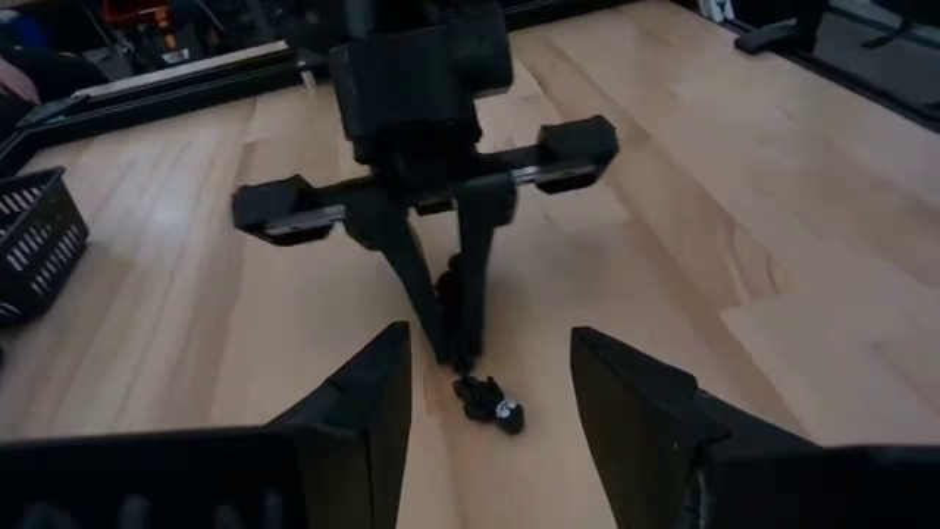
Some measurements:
Question: What forward advance puts the fingertips level with the black basket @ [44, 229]? A rough figure will do.
Answer: 21 cm.

Question: Sideways, where's the black basket compared to the fingertips? A rough figure will do.
Answer: Left: 30 cm.

